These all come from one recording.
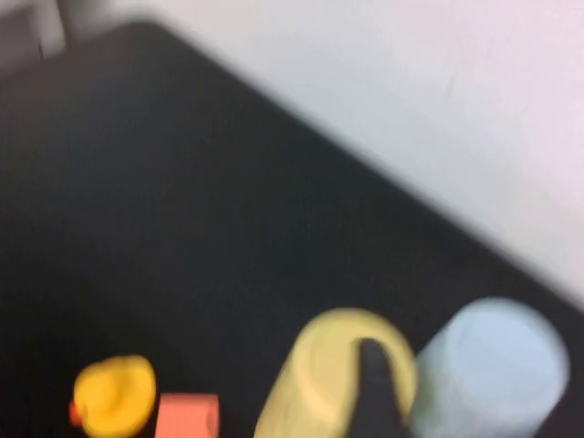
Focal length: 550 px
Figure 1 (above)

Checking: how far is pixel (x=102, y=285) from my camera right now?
40.1 centimeters
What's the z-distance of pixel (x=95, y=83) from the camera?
54.1 centimeters
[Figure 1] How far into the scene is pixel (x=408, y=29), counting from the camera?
41.5 centimeters
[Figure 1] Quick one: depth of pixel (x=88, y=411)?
34.4 centimeters
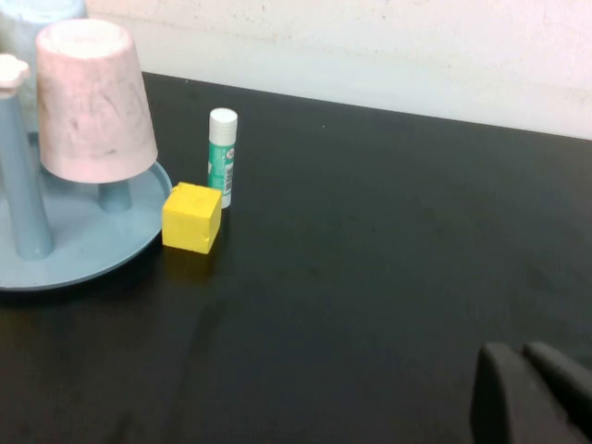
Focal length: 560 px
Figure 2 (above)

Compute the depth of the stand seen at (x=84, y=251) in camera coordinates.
36.0 centimeters
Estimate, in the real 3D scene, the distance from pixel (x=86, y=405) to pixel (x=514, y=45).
48.1 centimeters
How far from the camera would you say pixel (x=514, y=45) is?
53.4 centimeters
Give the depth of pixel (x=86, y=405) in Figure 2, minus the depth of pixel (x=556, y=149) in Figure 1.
-10.0 centimeters
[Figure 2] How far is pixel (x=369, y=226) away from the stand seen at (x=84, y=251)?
20.7 centimeters
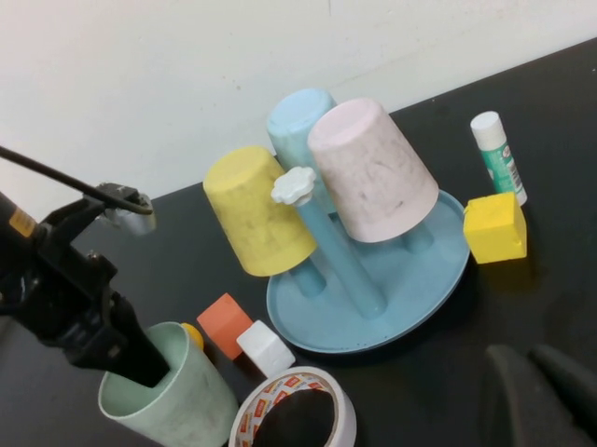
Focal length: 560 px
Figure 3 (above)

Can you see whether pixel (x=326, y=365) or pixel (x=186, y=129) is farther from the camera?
pixel (x=186, y=129)
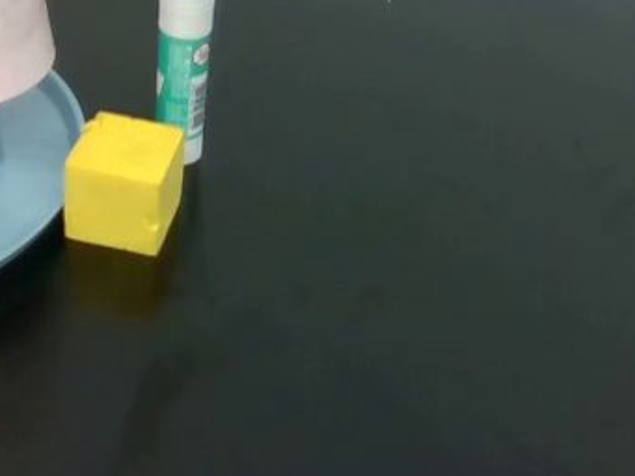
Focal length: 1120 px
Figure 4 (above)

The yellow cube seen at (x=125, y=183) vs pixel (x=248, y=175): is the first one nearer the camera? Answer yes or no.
yes
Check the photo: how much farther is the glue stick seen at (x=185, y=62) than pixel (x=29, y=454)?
7.4 centimeters
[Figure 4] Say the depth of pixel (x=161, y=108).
40.8 centimeters
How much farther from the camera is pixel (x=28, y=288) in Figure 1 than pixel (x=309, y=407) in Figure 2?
8.9 centimeters
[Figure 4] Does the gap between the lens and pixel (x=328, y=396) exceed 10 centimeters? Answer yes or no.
yes
